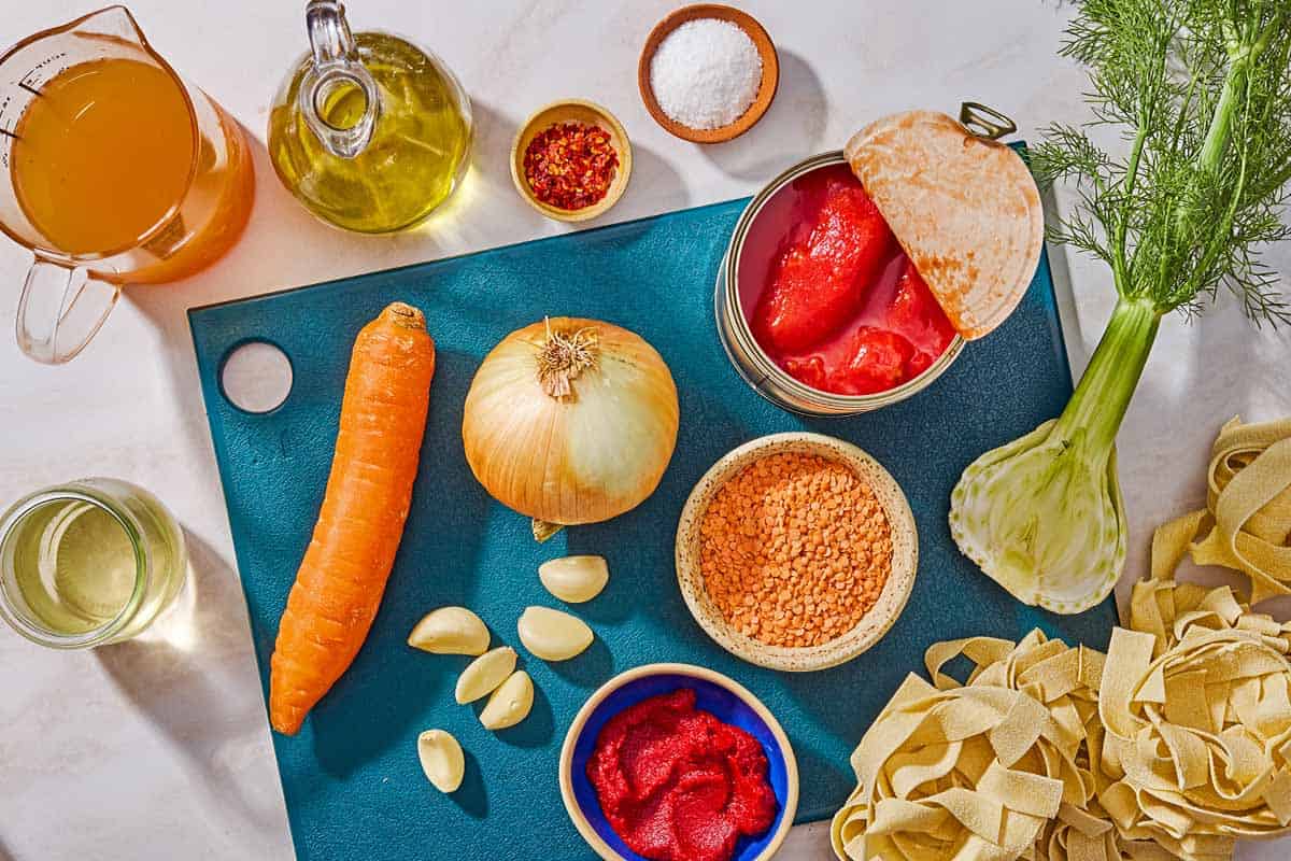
How much distance separates the camera from the open tin can at (x=748, y=292) in centimeters?
From the lens, the open tin can at (x=748, y=292) is about 66.3 centimetres away.

Camera-to-carrot at (x=354, y=516) range in centimeters?
In camera coordinates, the carrot at (x=354, y=516) has a depth of 67.9 centimetres.

What's the as-the-crow-flies distance from pixel (x=1215, y=739) to pixel (x=6, y=417) in centimeters?
Pixel (x=1215, y=739) and pixel (x=6, y=417) are 52.3 centimetres apart.

Report the depth value at pixel (x=399, y=56). Use centimeters.
The camera's distance to pixel (x=399, y=56) comes out to 64.7 centimetres.

For this image, determine the depth of the yellow onion at (x=570, y=421). Use centimeters.
From where the picture was taken, the yellow onion at (x=570, y=421) is about 64.3 centimetres away.

